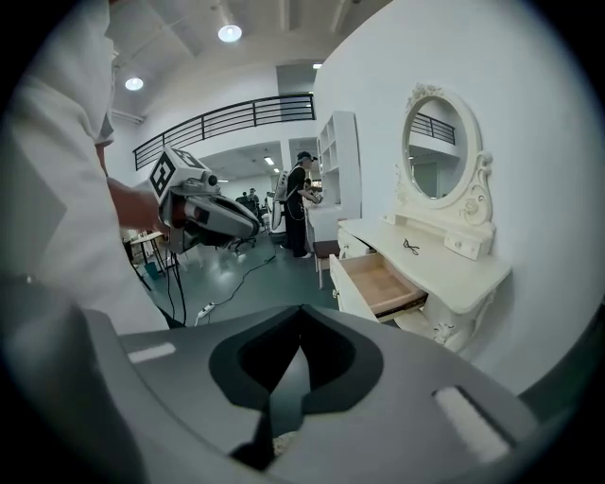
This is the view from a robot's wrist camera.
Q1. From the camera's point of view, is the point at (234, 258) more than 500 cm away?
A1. no

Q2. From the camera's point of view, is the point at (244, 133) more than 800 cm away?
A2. no

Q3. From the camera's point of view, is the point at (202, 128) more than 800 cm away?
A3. no

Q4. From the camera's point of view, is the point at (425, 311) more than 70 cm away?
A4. no

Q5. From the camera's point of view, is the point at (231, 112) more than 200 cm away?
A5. yes

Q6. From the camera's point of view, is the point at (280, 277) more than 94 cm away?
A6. yes

